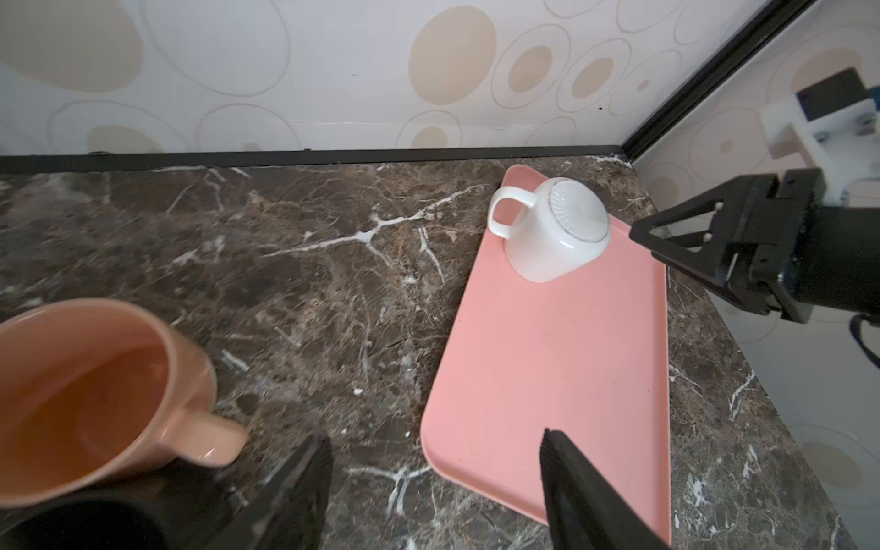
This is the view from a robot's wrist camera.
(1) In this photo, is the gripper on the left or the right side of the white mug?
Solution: left
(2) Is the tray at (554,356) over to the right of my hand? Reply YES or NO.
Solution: YES
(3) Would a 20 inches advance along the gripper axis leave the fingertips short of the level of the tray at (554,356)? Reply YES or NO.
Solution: NO
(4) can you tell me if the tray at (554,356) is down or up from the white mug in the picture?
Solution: down
